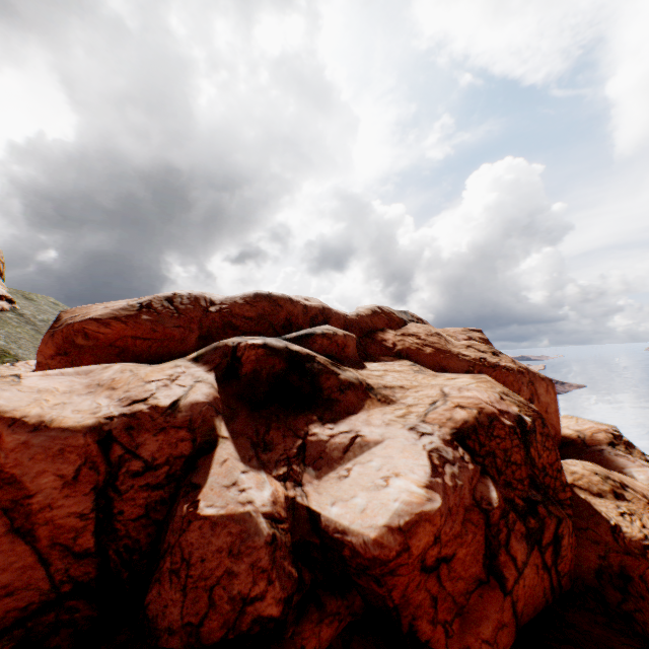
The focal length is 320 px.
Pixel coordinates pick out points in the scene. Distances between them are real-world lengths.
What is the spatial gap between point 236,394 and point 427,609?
1266 centimetres

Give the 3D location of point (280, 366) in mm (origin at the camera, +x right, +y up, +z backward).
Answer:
(-2636, -2515, -19391)

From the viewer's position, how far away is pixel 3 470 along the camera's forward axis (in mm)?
11516

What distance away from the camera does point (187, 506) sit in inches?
473

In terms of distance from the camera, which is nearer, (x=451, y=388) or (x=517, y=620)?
(x=517, y=620)

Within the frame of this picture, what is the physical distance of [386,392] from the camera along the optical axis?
2011 centimetres

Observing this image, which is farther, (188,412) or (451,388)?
(451,388)

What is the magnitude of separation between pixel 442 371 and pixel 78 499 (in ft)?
86.6

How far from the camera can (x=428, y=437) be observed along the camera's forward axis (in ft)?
50.9

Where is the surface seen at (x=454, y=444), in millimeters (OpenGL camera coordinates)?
(6140, -5662, -15289)

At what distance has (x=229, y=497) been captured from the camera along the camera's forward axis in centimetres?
1207

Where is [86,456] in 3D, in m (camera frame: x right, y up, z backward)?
(-9.36, -5.21, -12.77)

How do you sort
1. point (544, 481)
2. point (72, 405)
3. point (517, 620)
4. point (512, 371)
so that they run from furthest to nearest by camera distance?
point (512, 371)
point (544, 481)
point (72, 405)
point (517, 620)

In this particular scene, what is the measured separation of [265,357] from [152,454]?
25.1ft

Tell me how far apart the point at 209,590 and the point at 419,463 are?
8762 millimetres

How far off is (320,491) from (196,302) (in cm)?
1780

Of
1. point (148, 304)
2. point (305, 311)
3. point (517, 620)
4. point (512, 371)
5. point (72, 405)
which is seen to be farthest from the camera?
point (512, 371)

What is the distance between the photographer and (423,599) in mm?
11320

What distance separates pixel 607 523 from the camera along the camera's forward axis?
17672 mm

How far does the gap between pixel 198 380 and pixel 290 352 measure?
18.5 ft

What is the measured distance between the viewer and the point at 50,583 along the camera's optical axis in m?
11.8

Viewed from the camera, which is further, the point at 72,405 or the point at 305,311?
the point at 305,311

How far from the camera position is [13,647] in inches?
440
